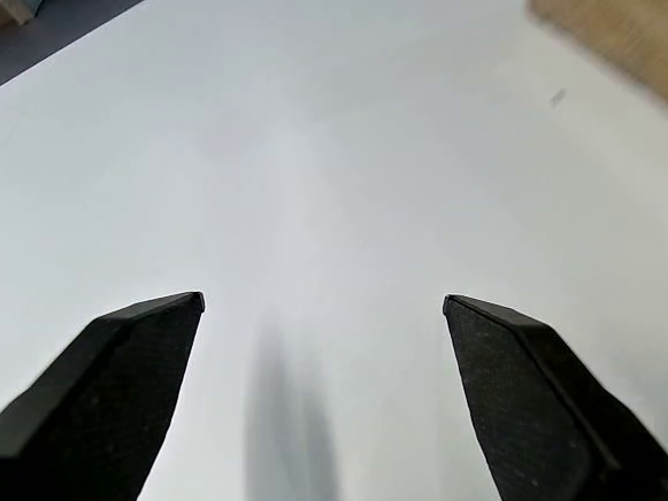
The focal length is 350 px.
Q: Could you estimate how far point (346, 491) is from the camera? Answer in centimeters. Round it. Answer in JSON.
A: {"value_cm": 10}
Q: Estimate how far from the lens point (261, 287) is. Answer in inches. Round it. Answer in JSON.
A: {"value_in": 6}
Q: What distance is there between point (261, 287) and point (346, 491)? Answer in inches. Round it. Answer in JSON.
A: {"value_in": 3}
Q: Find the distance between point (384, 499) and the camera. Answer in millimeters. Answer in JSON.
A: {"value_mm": 98}
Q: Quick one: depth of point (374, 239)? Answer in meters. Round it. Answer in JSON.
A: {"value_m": 0.14}
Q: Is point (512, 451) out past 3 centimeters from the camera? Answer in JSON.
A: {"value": true}
